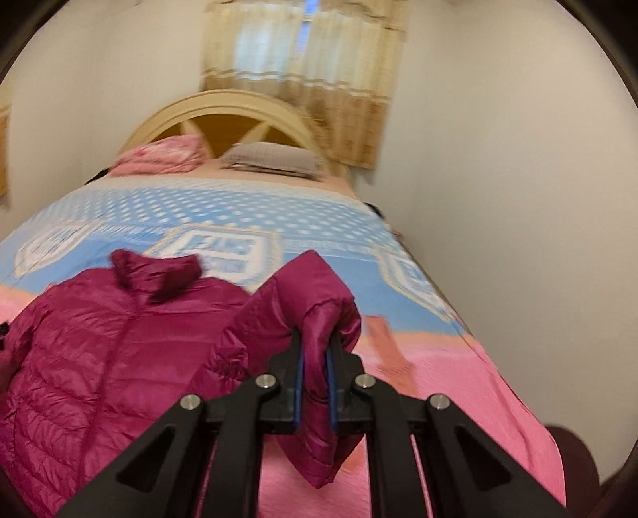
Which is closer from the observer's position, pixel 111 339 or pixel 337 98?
pixel 111 339

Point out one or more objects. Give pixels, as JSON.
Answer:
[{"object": "wall", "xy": [518, 199]}]

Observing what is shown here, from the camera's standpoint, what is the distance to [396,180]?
1816mm

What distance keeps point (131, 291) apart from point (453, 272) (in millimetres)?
1570

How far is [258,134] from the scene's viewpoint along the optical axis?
4.969 ft

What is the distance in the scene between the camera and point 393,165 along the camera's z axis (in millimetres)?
1747

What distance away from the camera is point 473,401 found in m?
0.308

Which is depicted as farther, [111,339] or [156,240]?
[156,240]

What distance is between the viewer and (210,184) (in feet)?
3.394

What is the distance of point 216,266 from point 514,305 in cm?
122.6

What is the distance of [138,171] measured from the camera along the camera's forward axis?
3.510 feet

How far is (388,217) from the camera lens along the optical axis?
1987 mm

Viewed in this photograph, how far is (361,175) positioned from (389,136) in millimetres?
401

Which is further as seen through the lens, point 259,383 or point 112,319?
point 112,319

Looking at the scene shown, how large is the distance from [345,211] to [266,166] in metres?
0.656

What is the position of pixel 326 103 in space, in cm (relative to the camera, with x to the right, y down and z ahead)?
(9.9, -122.0, 145.1)

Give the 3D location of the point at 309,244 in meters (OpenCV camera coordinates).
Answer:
(-0.010, -0.078, 0.679)

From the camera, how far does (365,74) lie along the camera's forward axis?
4.251ft
